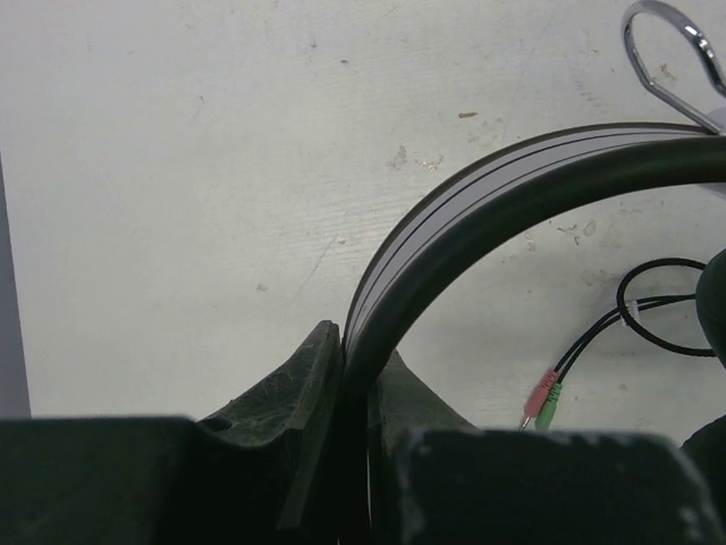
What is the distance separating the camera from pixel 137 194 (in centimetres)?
39.8

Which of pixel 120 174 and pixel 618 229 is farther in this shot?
pixel 120 174

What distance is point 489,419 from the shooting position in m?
0.338

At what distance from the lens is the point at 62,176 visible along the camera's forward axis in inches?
16.29

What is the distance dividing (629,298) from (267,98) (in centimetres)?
29.2

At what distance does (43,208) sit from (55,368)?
0.448 ft

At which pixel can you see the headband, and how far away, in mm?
(530, 170), 91 mm

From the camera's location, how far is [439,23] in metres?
0.341

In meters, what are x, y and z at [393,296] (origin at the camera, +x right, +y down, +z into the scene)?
(0.005, 0.004, 0.089)

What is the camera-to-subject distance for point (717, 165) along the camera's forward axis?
0.261 feet

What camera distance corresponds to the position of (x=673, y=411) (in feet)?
1.021

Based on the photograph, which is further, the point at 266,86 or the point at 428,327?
the point at 266,86

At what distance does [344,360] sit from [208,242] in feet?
0.984

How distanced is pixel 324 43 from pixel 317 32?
1.1 cm

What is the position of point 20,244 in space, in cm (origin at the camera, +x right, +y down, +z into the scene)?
(-29.5, -2.4, 42.5)

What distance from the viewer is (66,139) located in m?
0.412

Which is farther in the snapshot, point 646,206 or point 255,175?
point 255,175

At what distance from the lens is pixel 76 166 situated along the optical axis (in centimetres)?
41.0
